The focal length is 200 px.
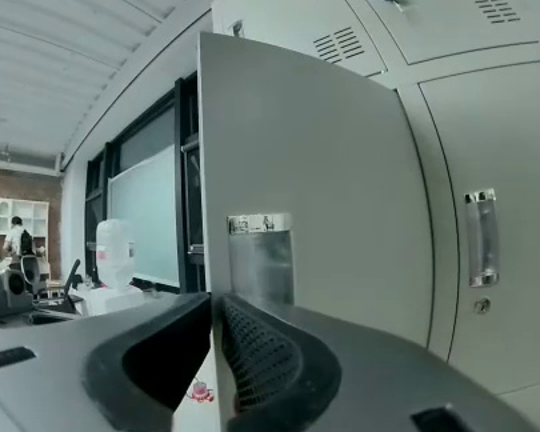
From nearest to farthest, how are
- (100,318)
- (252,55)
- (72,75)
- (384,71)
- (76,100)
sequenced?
(100,318) → (252,55) → (384,71) → (72,75) → (76,100)

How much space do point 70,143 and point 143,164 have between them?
222.4cm

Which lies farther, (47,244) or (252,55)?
(47,244)

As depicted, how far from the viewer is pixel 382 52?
8.99 inches

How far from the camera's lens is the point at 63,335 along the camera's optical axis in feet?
0.13

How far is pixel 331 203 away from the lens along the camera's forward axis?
143 mm

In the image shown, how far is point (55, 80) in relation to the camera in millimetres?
1065

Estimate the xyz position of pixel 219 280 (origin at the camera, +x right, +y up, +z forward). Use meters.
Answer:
(-0.029, -0.039, 0.114)

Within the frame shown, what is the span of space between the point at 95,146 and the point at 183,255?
2.60 meters

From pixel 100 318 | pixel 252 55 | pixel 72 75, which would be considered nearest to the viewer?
pixel 100 318

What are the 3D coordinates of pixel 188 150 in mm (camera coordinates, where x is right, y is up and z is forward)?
(-615, 512, 1405)

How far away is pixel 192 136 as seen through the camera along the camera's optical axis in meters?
1.39

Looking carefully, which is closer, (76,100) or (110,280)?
(110,280)

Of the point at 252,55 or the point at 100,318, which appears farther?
the point at 252,55

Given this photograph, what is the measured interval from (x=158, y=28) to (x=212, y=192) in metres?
2.02

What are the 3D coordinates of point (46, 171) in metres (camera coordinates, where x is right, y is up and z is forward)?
(-4.216, 0.781, 2.288)

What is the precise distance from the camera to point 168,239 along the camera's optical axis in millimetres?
1561

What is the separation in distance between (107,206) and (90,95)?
150.6cm

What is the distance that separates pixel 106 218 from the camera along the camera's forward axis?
85.01 inches

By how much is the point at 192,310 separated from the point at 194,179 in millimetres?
1509

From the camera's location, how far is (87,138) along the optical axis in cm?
199.8

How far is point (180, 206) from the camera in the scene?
136.8 centimetres

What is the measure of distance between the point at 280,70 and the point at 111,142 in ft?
10.60
